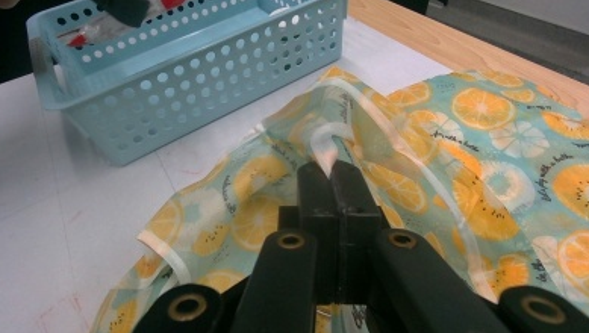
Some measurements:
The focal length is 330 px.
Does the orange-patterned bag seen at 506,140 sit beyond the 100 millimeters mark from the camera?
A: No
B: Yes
B

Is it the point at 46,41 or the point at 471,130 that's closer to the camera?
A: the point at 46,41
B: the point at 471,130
B

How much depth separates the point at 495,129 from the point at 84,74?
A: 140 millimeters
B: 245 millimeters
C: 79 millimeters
A

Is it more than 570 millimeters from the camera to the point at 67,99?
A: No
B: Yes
A

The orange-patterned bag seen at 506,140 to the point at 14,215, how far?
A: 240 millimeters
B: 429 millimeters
B

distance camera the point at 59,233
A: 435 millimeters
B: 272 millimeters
B

